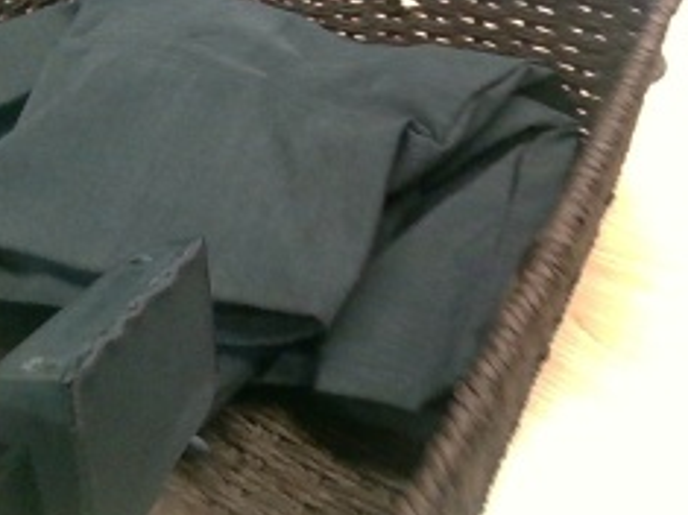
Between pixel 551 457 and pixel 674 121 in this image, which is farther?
pixel 674 121

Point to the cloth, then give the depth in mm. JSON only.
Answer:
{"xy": [206, 130], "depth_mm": 280}

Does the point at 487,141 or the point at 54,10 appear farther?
the point at 54,10

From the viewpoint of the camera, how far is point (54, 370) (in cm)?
6.5

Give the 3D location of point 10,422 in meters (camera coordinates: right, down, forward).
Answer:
(-0.032, 0.016, 0.066)

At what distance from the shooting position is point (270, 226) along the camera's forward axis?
23.6cm

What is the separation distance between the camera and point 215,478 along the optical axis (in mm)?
261

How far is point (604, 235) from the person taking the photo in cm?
29.9

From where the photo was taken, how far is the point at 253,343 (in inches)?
9.32

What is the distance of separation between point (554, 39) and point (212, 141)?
16.6 cm

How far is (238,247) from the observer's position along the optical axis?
236 mm

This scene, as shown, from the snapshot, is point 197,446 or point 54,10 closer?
point 197,446

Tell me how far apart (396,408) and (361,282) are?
0.052 metres

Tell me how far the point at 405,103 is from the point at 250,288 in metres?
0.109

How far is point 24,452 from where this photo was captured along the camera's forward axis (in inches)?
2.61

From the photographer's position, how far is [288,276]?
0.728ft

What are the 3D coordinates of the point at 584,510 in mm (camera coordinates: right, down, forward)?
(89, 94, 231)

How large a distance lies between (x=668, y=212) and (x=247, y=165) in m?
0.205
